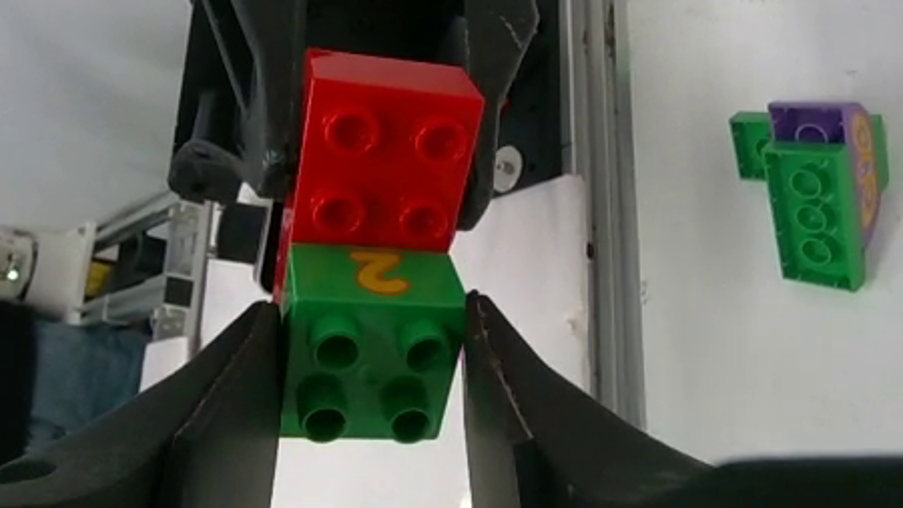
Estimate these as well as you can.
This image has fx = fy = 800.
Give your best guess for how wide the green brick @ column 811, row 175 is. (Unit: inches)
~1.3 inches
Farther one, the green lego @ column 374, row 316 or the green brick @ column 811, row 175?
The green brick
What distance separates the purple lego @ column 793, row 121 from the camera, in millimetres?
~323 millimetres
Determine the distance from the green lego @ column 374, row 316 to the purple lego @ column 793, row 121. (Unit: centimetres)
~25.9 centimetres
